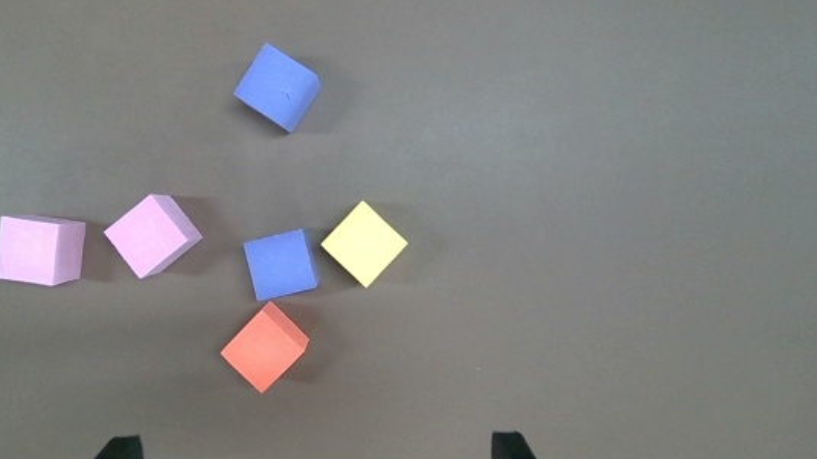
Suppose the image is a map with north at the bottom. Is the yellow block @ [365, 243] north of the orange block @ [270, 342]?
no
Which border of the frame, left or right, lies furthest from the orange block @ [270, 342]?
right
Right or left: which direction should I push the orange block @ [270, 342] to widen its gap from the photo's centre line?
left
